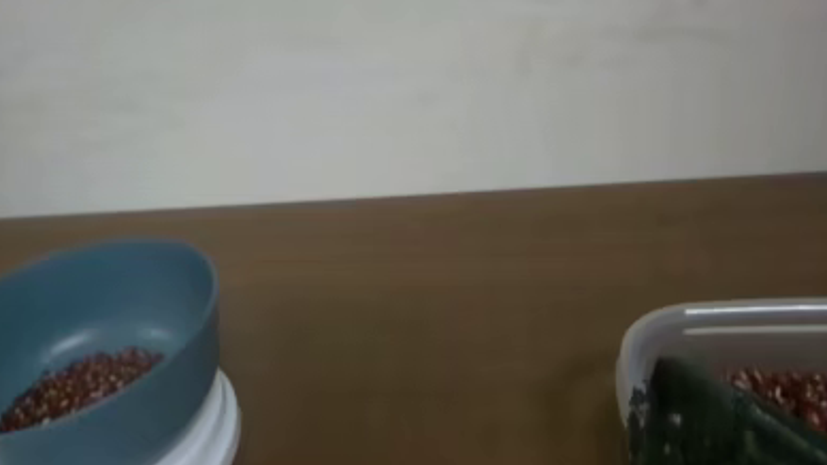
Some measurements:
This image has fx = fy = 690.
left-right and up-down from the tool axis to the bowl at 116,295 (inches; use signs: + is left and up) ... (5.0, -8.0)
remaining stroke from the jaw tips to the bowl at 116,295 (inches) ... 11.1
